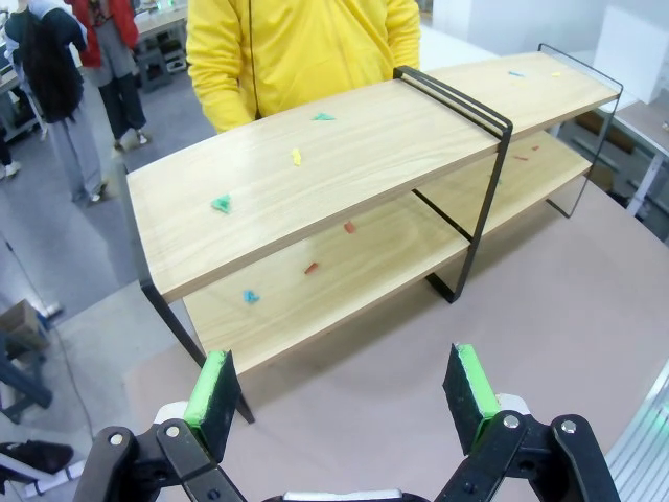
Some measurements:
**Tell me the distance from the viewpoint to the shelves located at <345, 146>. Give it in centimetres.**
Approx. 39.5 centimetres.

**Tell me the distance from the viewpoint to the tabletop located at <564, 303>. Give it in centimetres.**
Approx. 64.1 centimetres.

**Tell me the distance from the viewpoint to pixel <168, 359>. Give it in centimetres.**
Approx. 61.2 centimetres.

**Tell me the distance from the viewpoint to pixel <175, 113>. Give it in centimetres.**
Approx. 292.4 centimetres.

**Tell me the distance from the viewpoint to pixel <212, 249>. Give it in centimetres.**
Approx. 30.9 centimetres.

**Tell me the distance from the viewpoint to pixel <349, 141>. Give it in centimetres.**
Approx. 40.2 centimetres.

